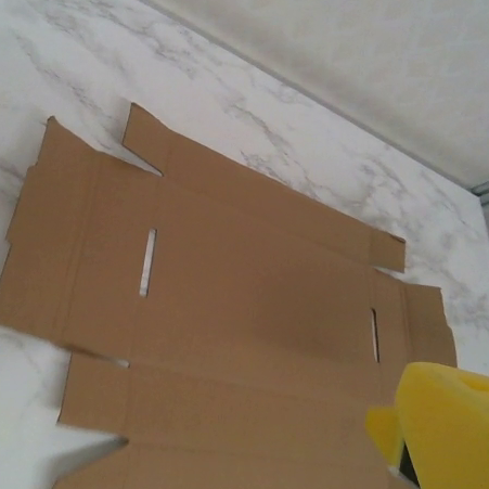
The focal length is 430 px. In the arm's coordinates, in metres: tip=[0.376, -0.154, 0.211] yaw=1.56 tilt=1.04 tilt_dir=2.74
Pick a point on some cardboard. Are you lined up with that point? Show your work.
Cardboard: at (261, 336)
Going straight down, the gripper lands at: (5, 409)
Gap right in the picture ~ 0.201 m
Gap up in the picture ~ 0.066 m
Picture right, in the arm's axes = (cos(yaw), sin(yaw)) = (cos(1.56), sin(1.56)) = (0.011, 1.000)
Picture up, in the arm's axes = (-sin(yaw), cos(yaw)) = (-1.000, 0.011)
Move = gap right * picture right + gap up * picture up = 0.201 * (0.011, 1.000) + 0.066 * (-1.000, 0.011) = (-0.064, 0.202) m
Goal = tip + move = (0.376, -0.154) + (-0.064, 0.202) = (0.312, 0.048) m
Length of the move = sqrt((-0.064)**2 + 0.202**2) = 0.212 m
Lined up (within 0.02 m)? 0.212 >= 0.02, so no
